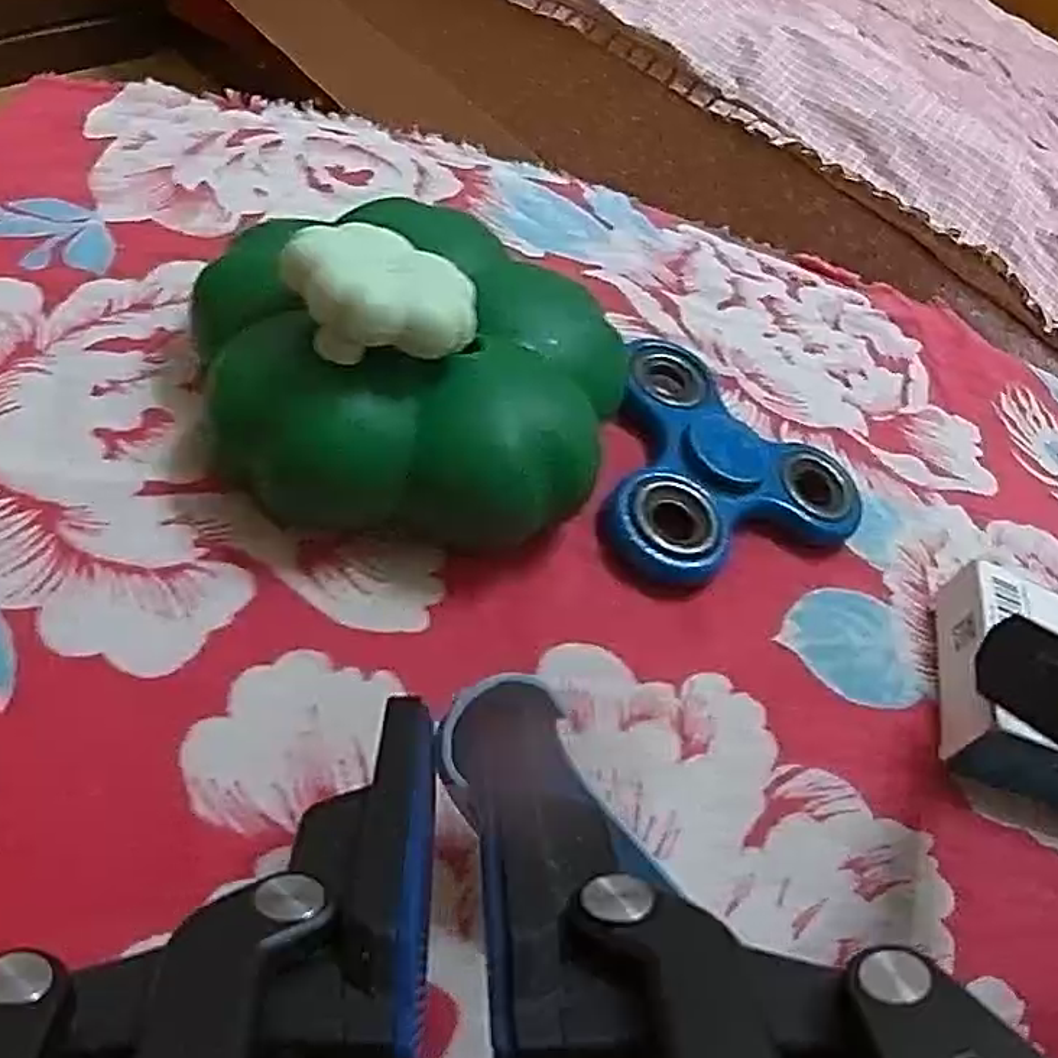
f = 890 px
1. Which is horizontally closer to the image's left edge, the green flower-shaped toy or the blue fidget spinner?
The green flower-shaped toy.
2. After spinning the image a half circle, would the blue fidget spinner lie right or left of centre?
Left.
